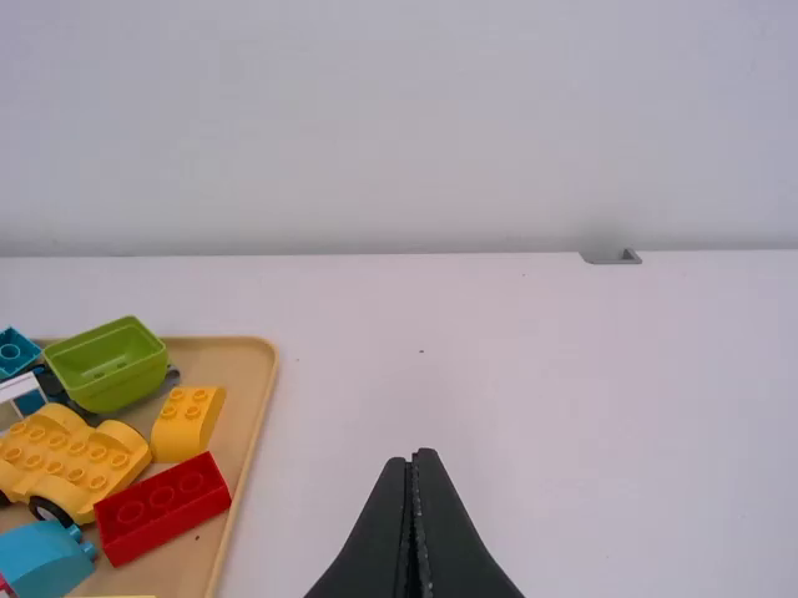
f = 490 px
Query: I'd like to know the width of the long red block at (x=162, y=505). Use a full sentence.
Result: From the image, the width of the long red block at (x=162, y=505) is estimated at 3.7 centimetres.
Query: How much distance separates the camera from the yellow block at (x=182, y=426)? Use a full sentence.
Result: The z-distance from the camera to the yellow block at (x=182, y=426) is 31.8 centimetres.
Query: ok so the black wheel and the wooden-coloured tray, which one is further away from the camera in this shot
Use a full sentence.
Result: Between the black wheel and the wooden-coloured tray, the object deeper in the scene is the wooden-coloured tray.
